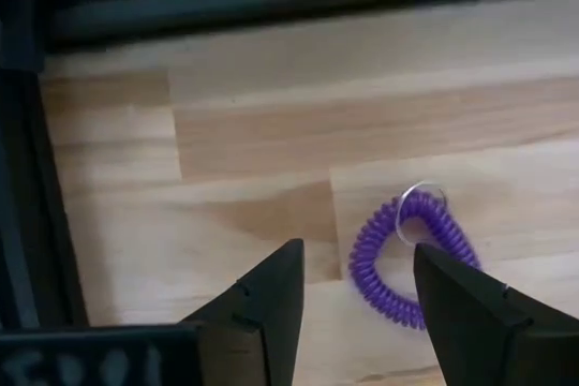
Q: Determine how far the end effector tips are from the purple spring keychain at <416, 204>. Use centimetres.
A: 3.9 cm
